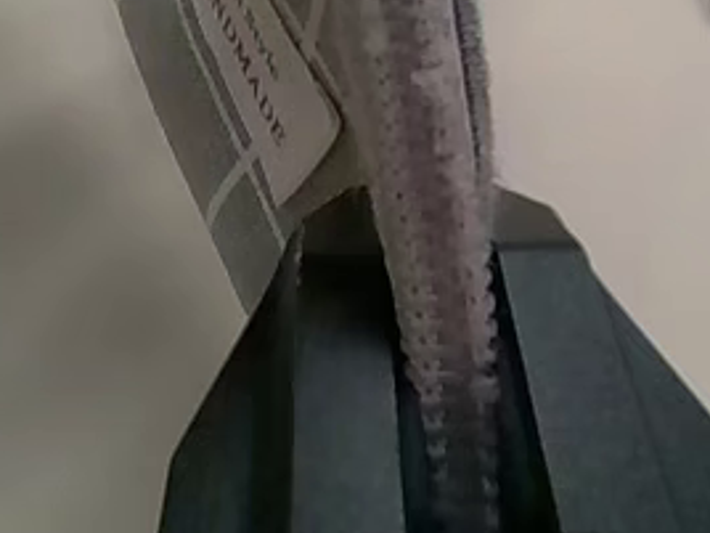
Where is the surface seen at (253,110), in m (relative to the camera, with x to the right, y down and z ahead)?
(-0.011, -0.017, 0.114)

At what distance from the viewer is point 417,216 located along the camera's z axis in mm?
67

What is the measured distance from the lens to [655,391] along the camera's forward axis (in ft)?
0.214

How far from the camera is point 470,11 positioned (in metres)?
0.069

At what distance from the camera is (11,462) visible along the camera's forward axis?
0.155 metres

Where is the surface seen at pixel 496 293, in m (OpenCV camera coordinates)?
(0.009, 0.002, 0.070)

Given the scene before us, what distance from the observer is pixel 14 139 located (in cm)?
18.9

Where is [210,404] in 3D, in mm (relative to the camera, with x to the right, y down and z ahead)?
(-9, 8, 65)

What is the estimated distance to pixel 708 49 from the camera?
40.3 cm

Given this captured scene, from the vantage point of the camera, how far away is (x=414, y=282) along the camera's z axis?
0.067 metres

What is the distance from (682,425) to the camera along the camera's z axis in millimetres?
64

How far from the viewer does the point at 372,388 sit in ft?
0.210
